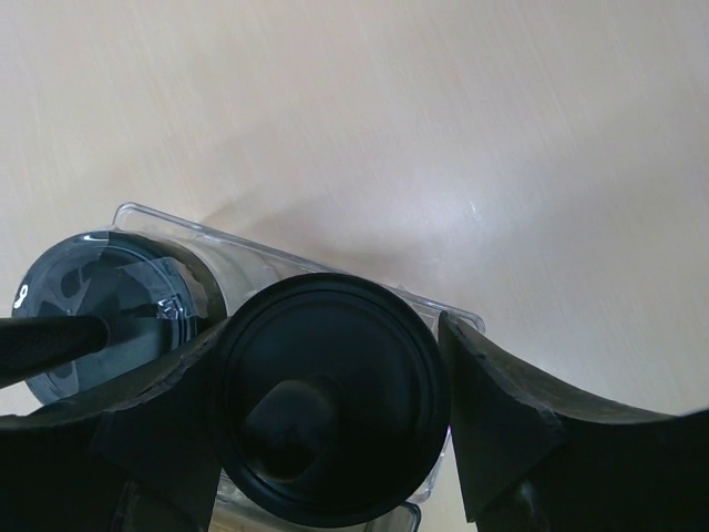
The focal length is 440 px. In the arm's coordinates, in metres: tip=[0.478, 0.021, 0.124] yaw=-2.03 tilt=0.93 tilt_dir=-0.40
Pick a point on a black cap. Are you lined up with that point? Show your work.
Black cap: at (330, 407)
Where the gripper would land if lowered straight down: (341, 325)
Offset right in the image ≈ 0.003 m
Offset up in the image ≈ -0.017 m
Image right, in the arm's axes = (cos(yaw), sin(yaw)) = (cos(-2.03), sin(-2.03)) = (-0.443, -0.896)
Image up, in the arm's axes = (-sin(yaw), cos(yaw)) = (0.896, -0.443)
Move = offset right × image right + offset up × image up = 0.003 × (-0.443, -0.896) + (-0.017) × (0.896, -0.443) = (-0.017, 0.005) m
New position = tip + move = (0.478, 0.021) + (-0.017, 0.005) = (0.461, 0.026) m
Distance to move = √((-0.017)² + 0.005²) = 0.018 m
Lined up (within 0.02 m)? 0.018 < 0.02, so yes
